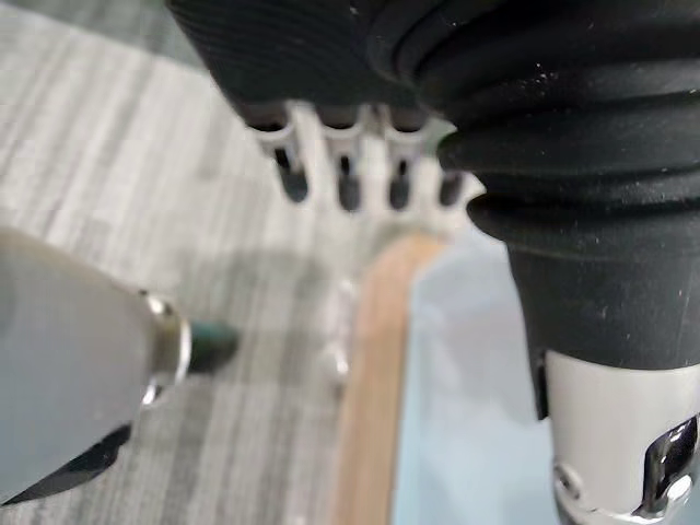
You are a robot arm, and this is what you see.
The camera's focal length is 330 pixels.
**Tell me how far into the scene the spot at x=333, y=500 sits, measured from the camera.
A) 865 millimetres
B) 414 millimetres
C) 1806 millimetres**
B) 414 millimetres

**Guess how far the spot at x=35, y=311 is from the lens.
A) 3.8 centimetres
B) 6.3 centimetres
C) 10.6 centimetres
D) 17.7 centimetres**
C) 10.6 centimetres

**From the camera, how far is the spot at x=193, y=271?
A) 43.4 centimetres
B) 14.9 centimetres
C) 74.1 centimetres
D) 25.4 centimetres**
A) 43.4 centimetres

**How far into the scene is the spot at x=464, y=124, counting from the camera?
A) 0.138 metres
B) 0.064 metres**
B) 0.064 metres

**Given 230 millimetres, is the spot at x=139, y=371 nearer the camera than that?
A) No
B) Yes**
B) Yes

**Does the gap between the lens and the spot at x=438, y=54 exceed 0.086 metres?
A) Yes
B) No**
B) No

